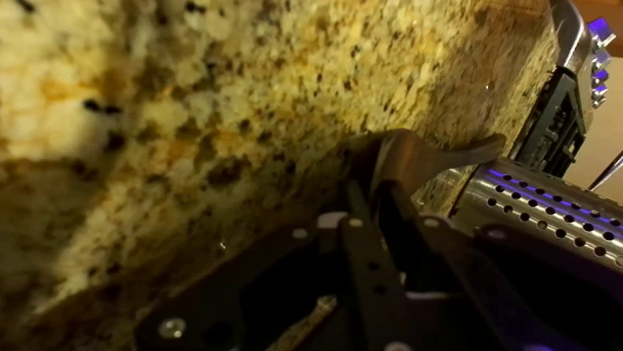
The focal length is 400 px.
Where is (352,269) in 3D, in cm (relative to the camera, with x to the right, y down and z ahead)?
(1.0, 2.3, 9.7)

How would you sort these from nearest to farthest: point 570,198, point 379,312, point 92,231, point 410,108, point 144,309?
point 379,312
point 92,231
point 144,309
point 410,108
point 570,198

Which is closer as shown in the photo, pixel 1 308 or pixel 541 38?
pixel 1 308

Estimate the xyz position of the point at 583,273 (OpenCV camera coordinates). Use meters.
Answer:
(0.070, 0.025, 0.104)

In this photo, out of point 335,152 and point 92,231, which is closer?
point 92,231

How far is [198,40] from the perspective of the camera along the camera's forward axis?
0.106 meters

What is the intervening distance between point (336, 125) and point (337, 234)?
0.063 meters

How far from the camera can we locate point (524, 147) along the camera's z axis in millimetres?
487

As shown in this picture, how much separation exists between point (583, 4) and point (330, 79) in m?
1.977

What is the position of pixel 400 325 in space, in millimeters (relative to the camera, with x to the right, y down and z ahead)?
(17, 29, 76)

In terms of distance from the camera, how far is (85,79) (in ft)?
0.290

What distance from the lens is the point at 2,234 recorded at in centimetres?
8.8

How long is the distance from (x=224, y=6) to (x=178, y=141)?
0.040 metres

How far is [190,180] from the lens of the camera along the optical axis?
0.407ft

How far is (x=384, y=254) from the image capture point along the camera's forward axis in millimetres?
104

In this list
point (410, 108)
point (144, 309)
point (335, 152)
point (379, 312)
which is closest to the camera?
point (379, 312)

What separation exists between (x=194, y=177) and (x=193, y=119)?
1.9 cm

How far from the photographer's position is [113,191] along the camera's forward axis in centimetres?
10.5

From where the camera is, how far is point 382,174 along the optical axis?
187mm

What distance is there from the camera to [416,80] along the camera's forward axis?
0.697ft

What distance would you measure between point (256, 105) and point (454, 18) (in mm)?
141

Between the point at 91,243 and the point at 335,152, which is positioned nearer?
the point at 91,243

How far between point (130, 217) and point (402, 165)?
0.130m
